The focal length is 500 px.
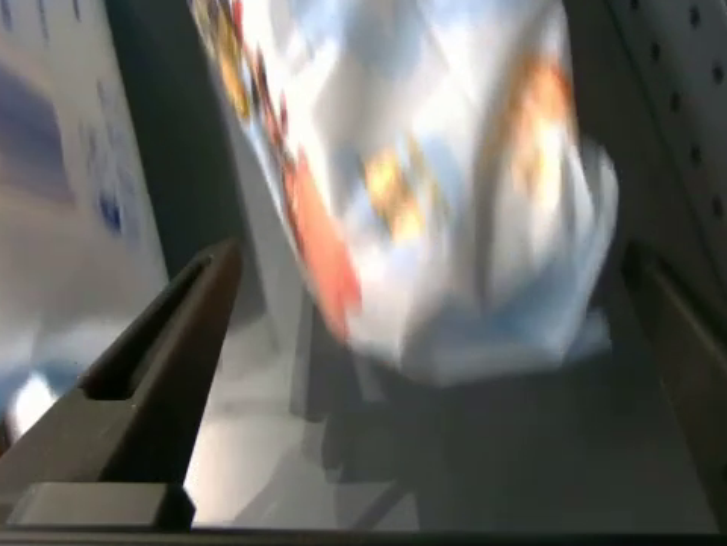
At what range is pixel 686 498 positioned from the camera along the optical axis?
0.203 m

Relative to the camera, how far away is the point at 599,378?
0.206m

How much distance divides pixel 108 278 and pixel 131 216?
2.6 centimetres

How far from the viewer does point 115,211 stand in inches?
5.28

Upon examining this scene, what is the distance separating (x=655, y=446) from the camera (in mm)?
205

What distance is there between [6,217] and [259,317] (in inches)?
4.06

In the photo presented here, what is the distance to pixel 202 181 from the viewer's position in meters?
0.193

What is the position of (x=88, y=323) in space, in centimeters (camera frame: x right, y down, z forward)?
(-6.2, 1.2, 11.6)

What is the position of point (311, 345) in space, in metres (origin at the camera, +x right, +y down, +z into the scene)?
(-0.020, 0.028, 0.193)

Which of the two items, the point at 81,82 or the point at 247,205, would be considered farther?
the point at 247,205

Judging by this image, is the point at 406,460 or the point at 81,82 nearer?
the point at 81,82

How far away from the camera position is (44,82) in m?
0.117

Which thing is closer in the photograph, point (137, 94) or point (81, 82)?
point (81, 82)

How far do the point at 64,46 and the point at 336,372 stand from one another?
13.3cm

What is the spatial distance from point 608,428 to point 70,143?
0.215 meters

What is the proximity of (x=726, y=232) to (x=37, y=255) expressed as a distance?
0.247m

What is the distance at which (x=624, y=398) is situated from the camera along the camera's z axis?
0.675 feet

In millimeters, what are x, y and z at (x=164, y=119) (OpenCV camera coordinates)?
(-77, -60, 195)

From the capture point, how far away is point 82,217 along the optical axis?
0.119m

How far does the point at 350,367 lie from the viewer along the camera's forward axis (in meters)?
0.195
